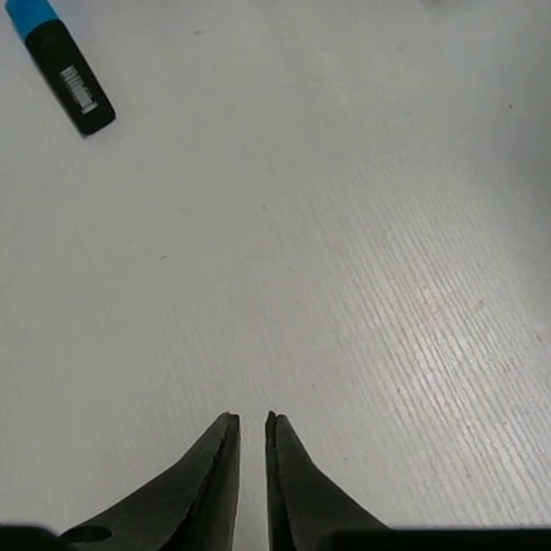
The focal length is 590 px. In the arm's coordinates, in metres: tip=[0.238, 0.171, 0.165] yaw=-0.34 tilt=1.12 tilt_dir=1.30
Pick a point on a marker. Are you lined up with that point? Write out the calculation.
Marker: at (59, 59)
Where the gripper would land if lowered vertically: (303, 463)
Error right in the picture ~ -0.146 m
Error up in the picture ~ 0.238 m
Picture right, in the arm's axes = (cos(yaw), sin(yaw)) = (cos(-0.34), sin(-0.34)) = (0.943, -0.333)
Picture up, in the arm's axes = (-sin(yaw), cos(yaw)) = (0.333, 0.943)
Move = error right * picture right + error up * picture up = -0.146 * (0.943, -0.333) + 0.238 * (0.333, 0.943) = (-0.058, 0.273) m
Target = tip + move = (0.238, 0.171) + (-0.058, 0.273) = (0.180, 0.444) m
Distance to move = sqrt((-0.058)**2 + 0.273**2) = 0.279 m
Lined up (within 0.02 m)? 0.279 >= 0.02, so no
